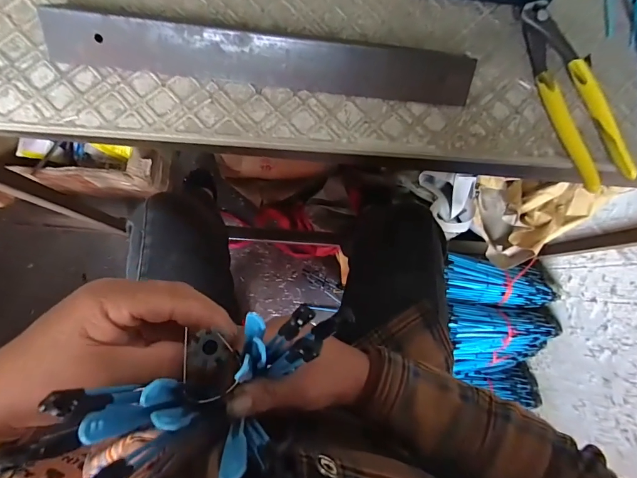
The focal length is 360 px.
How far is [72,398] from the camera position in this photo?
0.14 meters

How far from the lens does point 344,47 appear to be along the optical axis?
0.27 meters

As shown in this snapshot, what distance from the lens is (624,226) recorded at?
73.6cm

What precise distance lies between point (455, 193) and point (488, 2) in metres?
0.56

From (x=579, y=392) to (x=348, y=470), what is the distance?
0.89m

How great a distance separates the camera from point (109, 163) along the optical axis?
85.8 centimetres

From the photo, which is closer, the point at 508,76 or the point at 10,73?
the point at 10,73

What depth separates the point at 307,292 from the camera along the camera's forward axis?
39.98 inches

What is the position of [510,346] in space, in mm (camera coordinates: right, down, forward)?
(454, 253, 855)

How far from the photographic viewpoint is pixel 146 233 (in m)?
0.43

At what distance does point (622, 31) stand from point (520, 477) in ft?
1.26

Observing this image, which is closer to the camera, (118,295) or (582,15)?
(118,295)

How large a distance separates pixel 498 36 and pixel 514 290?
71.9 cm

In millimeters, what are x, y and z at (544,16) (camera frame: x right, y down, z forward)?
(190, -187, 303)

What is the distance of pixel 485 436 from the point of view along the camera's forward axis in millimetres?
269

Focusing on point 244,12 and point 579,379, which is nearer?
point 244,12

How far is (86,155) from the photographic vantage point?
0.87 m

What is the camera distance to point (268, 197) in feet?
3.36

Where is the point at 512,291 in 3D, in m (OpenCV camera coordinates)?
(0.458, 0.124, 0.854)

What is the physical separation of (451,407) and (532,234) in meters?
0.61

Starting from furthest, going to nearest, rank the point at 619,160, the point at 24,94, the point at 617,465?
the point at 617,465
the point at 619,160
the point at 24,94

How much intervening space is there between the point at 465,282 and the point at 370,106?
0.68m

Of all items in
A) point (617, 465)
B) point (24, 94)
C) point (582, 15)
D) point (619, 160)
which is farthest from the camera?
point (617, 465)
